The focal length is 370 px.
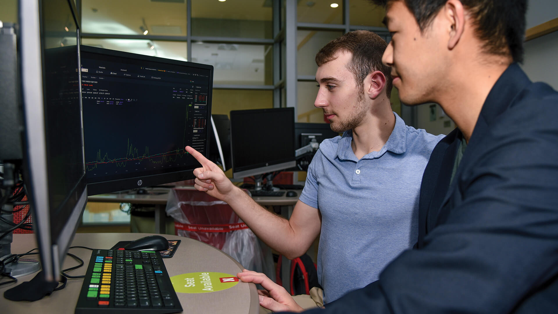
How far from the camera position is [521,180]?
0.45 meters

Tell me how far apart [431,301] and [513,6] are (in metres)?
0.53

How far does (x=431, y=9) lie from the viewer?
2.10 feet

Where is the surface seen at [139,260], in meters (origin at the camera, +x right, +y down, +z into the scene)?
(-0.34, 0.25, 0.88)

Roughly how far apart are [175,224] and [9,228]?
91 centimetres

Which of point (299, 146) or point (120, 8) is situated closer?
point (299, 146)

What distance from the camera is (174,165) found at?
1.18 m

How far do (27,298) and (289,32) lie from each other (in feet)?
13.4

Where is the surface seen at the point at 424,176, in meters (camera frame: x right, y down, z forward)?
(0.34, 0.05, 0.86)

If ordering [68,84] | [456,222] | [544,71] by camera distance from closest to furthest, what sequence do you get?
[456,222], [68,84], [544,71]

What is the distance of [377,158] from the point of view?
119cm

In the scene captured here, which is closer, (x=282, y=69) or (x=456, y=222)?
(x=456, y=222)

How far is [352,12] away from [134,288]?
15.2 ft

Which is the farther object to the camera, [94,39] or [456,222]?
[94,39]

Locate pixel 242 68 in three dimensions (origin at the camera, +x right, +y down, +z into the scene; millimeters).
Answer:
(-489, -1195, 4930)

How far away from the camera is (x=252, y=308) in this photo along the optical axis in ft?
2.30

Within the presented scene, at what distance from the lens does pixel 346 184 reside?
1.20 meters

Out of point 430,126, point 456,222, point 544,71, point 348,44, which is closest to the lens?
point 456,222

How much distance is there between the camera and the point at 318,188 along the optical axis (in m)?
1.29

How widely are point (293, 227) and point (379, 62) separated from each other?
67 cm

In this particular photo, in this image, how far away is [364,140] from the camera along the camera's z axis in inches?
50.7

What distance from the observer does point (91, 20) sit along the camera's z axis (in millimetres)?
4648

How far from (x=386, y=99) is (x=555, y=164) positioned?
0.89 m
